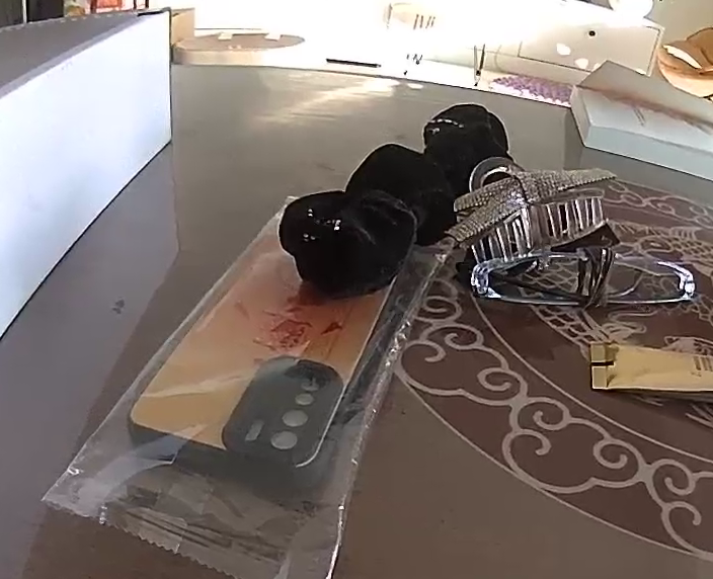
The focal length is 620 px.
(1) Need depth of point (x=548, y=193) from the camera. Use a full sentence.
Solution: The range from the camera to point (x=548, y=193) is 28.3 centimeters.
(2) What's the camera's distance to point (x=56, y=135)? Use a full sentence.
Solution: The camera is separated from point (x=56, y=135) by 28.7 centimeters.
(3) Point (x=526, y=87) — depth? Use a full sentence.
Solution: From the viewpoint of this photo, point (x=526, y=87) is 260.8 centimeters away.
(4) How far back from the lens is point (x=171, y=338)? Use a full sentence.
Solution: In this image, the depth of point (x=171, y=338) is roughly 25.4 centimeters.
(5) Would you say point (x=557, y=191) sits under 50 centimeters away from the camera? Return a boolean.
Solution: True
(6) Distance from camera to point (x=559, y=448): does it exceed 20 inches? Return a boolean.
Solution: False
